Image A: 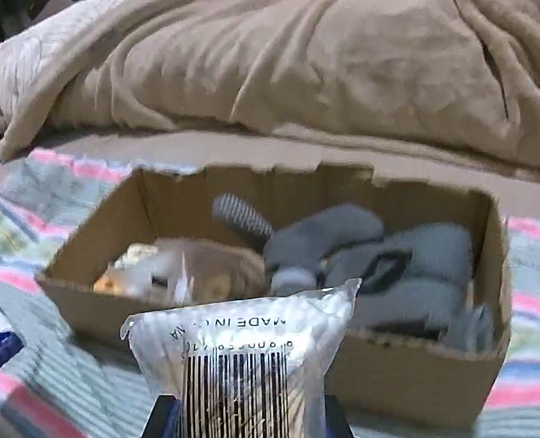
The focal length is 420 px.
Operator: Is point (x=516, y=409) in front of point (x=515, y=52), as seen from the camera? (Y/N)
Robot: Y
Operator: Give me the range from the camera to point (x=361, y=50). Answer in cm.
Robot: 44.8 cm
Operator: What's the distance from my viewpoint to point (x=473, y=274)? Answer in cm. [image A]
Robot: 23.8 cm
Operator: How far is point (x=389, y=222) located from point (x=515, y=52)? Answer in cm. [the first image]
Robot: 29.8 cm
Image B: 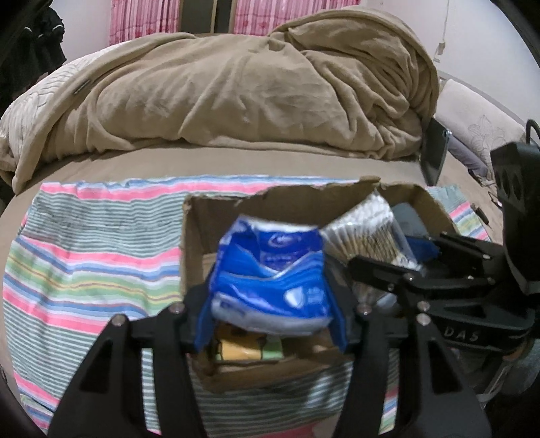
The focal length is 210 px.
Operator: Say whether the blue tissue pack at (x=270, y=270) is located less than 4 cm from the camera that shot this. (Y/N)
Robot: N
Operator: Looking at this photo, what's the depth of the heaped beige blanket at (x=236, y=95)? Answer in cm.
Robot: 31.2 cm
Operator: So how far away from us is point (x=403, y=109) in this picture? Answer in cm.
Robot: 38.8 cm
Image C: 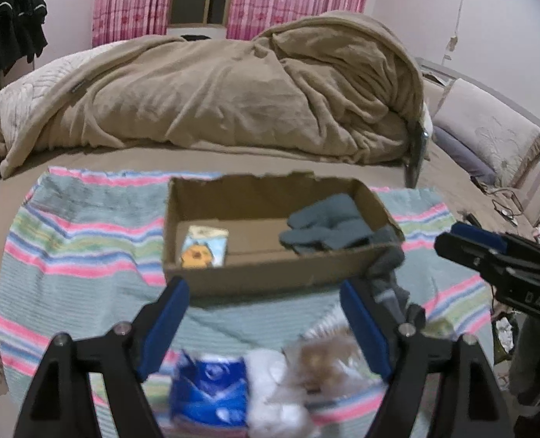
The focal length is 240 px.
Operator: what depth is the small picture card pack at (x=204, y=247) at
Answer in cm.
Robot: 23.5 cm
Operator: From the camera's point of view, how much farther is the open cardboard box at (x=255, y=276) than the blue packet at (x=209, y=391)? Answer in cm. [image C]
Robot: 6.2 cm
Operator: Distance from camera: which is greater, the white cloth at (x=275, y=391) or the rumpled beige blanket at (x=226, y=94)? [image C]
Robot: The rumpled beige blanket
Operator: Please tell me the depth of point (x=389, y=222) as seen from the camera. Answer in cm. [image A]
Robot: 25.7 cm
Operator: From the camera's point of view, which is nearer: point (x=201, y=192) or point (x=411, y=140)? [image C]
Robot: Point (x=201, y=192)
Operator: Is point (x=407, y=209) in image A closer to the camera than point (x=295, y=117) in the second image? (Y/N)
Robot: Y
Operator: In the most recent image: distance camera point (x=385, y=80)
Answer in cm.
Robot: 47.0 cm
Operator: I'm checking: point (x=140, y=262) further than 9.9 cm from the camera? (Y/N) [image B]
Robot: Y
